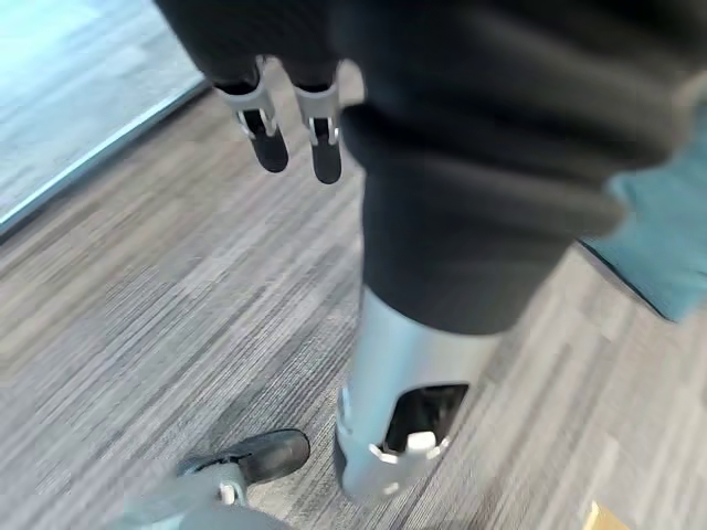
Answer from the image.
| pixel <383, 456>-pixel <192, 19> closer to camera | pixel <192, 19> |
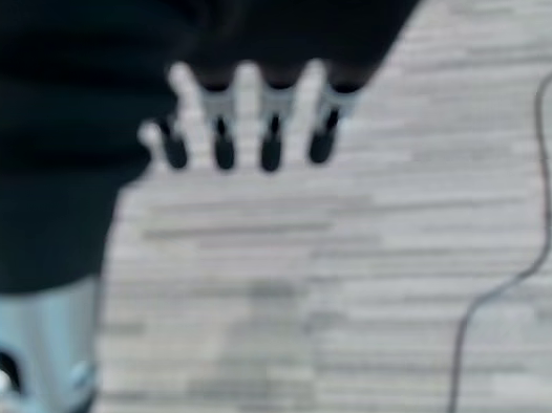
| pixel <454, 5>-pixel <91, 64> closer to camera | pixel <91, 64> |
